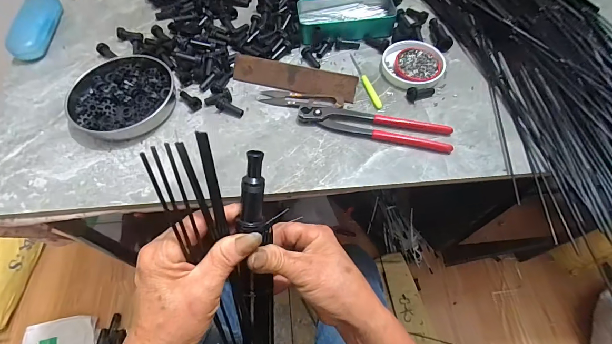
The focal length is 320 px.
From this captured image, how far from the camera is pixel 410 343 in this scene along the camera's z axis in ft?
0.88

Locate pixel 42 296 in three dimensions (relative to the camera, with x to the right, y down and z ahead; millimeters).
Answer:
(-913, 433, 1092)

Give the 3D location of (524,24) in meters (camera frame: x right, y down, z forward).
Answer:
(0.344, -0.232, 0.496)

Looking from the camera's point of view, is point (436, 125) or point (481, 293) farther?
point (481, 293)

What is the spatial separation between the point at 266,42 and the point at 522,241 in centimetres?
107.8

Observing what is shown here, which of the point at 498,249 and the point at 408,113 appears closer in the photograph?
the point at 408,113

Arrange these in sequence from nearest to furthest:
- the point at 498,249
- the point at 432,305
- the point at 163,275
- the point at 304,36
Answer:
the point at 163,275 → the point at 304,36 → the point at 432,305 → the point at 498,249

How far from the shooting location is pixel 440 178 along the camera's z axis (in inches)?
15.06

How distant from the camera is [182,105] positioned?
453 mm

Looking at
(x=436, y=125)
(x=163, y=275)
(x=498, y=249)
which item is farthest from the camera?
(x=498, y=249)

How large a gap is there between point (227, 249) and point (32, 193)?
31.1 cm

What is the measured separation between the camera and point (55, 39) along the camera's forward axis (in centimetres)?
53.8

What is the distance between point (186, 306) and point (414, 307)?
3.249 ft

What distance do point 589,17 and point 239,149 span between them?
58.4 centimetres

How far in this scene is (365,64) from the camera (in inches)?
19.22

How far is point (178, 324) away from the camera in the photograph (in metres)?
0.22

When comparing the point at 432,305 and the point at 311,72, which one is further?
the point at 432,305

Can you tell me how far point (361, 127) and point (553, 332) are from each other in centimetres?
115.5

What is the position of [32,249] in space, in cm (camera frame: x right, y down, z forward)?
(-95.4, 27.1, 109.9)

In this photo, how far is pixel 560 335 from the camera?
3.443ft

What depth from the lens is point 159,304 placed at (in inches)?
8.56

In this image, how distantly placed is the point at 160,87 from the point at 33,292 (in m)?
1.12

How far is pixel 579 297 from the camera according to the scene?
1.08 meters
